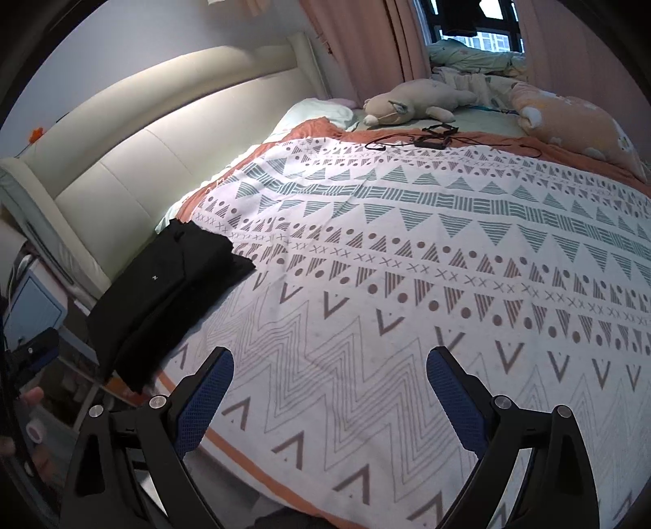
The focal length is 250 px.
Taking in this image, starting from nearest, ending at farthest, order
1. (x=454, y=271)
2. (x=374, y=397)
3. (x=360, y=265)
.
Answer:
(x=374, y=397) → (x=454, y=271) → (x=360, y=265)

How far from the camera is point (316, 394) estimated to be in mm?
265

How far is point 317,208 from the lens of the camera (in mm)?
570

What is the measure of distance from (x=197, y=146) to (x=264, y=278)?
0.749 meters

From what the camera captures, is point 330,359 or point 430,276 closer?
point 330,359

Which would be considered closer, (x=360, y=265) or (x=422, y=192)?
(x=360, y=265)

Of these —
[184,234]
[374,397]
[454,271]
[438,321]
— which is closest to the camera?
[374,397]

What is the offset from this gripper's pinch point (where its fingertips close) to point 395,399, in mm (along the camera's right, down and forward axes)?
(70, 91, 109)

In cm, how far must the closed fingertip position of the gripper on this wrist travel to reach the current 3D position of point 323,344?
18.5

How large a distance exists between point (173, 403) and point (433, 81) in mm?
1456

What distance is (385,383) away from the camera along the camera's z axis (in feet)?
0.835

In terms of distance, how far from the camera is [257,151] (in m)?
0.820

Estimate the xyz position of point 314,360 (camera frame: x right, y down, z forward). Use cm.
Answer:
(-1.8, 9.8, 29.5)

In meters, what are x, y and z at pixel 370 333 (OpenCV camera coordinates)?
(0.051, 0.066, 0.303)

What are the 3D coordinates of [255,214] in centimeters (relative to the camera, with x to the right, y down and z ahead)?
(-19.7, -17.7, 63.6)

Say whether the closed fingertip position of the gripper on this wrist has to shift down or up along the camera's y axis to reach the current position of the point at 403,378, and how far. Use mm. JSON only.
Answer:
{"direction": "down", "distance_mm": 72}

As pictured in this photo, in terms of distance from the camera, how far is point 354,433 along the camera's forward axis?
0.734 ft

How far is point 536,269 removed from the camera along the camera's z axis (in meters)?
0.290

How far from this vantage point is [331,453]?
0.701 feet

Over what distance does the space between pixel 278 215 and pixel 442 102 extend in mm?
994

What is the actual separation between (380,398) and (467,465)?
4.89 inches

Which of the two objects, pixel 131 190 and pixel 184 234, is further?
pixel 131 190

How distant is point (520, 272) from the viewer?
294 millimetres

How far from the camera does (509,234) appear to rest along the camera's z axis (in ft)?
1.160

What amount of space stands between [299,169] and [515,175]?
0.641 metres

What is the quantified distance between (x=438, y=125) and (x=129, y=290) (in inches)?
44.62

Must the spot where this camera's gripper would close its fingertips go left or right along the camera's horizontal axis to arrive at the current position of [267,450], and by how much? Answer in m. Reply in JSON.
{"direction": "left", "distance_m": 0.069}
